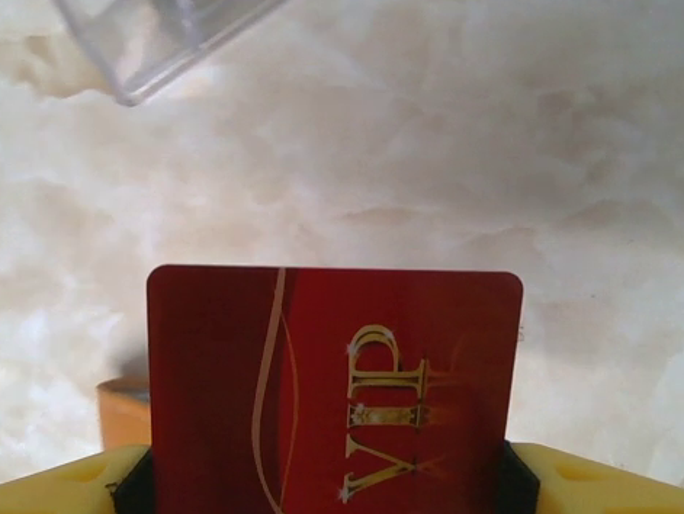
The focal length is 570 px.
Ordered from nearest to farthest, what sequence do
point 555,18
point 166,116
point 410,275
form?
point 410,275
point 555,18
point 166,116

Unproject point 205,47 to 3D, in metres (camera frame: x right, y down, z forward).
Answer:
(-0.044, -0.067, 0.181)

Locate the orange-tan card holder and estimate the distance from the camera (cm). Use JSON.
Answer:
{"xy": [122, 415], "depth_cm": 17.9}

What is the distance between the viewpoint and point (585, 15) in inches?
6.40

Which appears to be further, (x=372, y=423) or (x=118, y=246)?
(x=118, y=246)

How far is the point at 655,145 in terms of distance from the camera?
0.536ft

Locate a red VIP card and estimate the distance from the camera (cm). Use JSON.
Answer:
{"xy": [336, 433], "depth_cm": 8.4}

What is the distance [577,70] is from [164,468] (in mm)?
150

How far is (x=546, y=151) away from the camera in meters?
0.168

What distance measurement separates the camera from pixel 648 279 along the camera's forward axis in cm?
16.8

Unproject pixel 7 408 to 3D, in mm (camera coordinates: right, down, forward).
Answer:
(-126, 57, 211)

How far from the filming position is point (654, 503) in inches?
2.79

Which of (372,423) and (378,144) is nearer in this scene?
(372,423)

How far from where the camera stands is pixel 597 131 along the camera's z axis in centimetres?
16.6

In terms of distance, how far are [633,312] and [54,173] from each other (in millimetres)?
194

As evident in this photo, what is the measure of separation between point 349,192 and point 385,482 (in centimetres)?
10.8

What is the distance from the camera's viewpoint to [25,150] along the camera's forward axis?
0.197 meters

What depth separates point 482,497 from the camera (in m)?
0.090

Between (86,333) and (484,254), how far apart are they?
0.459ft
